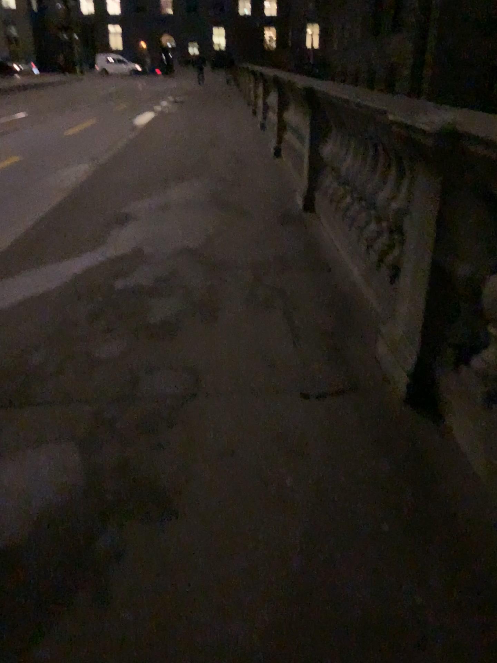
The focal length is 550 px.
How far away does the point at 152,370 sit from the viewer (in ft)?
8.33

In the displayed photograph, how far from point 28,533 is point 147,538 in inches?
14.3

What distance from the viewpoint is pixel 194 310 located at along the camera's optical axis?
3123 millimetres

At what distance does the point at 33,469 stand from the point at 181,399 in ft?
2.09

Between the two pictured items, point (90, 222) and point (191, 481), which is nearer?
point (191, 481)

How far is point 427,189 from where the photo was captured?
203 centimetres

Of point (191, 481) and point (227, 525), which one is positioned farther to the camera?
point (191, 481)

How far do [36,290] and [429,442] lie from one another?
8.39 feet

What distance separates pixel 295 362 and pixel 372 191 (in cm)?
132

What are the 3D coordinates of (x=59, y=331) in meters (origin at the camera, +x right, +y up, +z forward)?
(-0.99, -0.04, 2.93)

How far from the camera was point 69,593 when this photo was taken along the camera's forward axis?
148cm

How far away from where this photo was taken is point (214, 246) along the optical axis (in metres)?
4.15

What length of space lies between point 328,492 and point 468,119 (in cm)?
130

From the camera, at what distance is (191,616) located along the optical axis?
1.41 m

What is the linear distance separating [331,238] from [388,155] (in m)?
1.12

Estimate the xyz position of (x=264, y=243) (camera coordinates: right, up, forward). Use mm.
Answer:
(125, 610, 4188)

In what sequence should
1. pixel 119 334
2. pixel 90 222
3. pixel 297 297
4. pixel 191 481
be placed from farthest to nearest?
pixel 90 222, pixel 297 297, pixel 119 334, pixel 191 481

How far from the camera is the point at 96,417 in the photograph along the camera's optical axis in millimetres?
2215

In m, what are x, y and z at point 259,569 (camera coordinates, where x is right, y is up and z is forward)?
(0.03, -0.68, 1.54)

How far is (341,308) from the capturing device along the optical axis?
10.1ft

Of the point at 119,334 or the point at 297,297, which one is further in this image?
the point at 297,297

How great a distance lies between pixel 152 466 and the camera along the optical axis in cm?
194

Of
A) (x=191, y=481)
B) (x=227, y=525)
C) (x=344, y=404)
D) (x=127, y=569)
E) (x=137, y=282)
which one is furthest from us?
(x=137, y=282)
